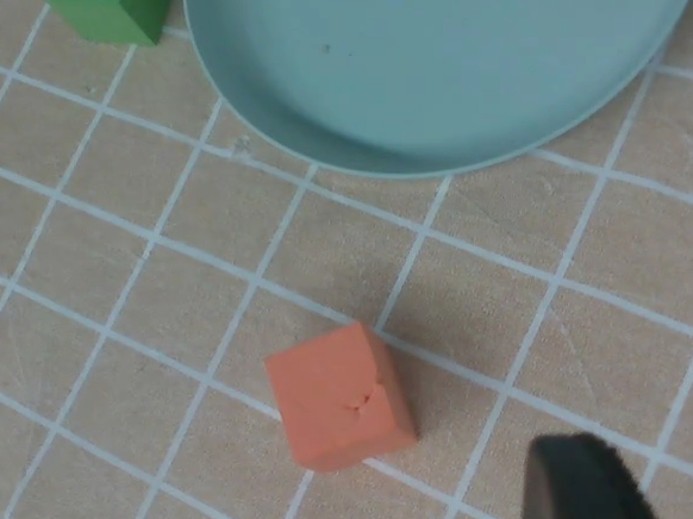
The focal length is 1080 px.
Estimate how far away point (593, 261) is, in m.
0.350
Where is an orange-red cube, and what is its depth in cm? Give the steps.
Position in the image: (342, 405)
Opposite edges: (319, 337), (360, 460)
Apparent size = √((360 - 319)² + (460 - 337)²) = 130 px
Real size ≈ 4.0 cm
Depth = focal length × real size / apparent size = 1080 × 4.0 / 130 = 33.2 cm
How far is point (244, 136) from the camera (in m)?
0.408
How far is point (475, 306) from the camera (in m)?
0.359
